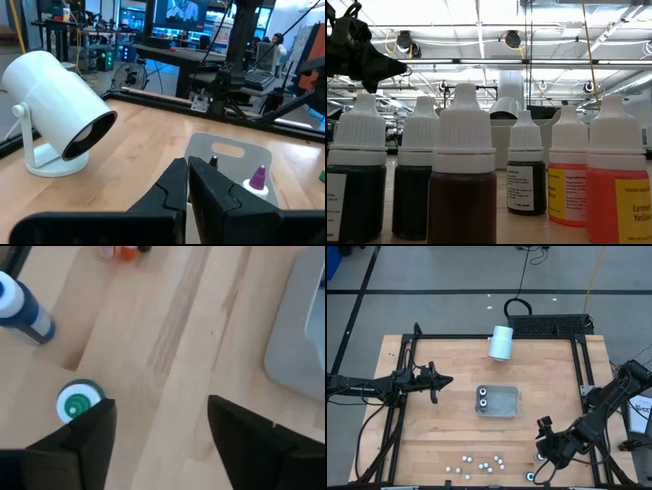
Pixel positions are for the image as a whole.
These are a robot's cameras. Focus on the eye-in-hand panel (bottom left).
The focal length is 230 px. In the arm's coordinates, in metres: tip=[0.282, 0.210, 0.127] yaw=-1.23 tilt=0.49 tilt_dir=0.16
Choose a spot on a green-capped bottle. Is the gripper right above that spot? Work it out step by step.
Green-capped bottle: at (78, 400)
Where the gripper would land: (139, 398)
Error right in the image ≈ -0.046 m
Error up in the image ≈ 0.000 m
Image right, in the arm's axes = (cos(yaw), sin(yaw)) = (cos(-1.23), sin(-1.23)) = (0.334, -0.942)
Image up, in the arm's axes = (-sin(yaw), cos(yaw)) = (0.942, 0.334)
Move = error right * image right + error up * image up = -0.046 * (0.334, -0.942) + 0.000 * (0.942, 0.334) = (-0.015, 0.043) m
Goal = tip + move = (0.282, 0.210) + (-0.015, 0.043) = (0.267, 0.253) m
Length of the move = sqrt((-0.015)^2 + 0.043^2) = 0.046 m
Lined up (within 0.02 m)? 0.046 >= 0.02, so no
